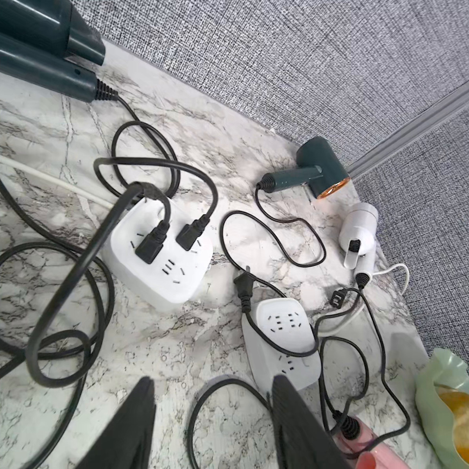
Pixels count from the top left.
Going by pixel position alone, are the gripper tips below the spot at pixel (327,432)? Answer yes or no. No.
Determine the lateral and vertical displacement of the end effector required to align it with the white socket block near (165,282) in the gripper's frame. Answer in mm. You'd move 39 millimetres to the left and 55 millimetres down.
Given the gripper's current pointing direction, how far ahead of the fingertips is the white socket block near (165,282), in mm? 138 millimetres or so.
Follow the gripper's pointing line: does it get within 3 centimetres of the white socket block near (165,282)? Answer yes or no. No
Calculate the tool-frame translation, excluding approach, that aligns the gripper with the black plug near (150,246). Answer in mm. To center the black plug near (150,246) on the tool axis, the gripper moves 52 millimetres to the left and 23 millimetres down.
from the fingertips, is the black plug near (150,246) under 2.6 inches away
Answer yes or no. No
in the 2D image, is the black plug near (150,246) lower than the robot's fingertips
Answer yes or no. No.
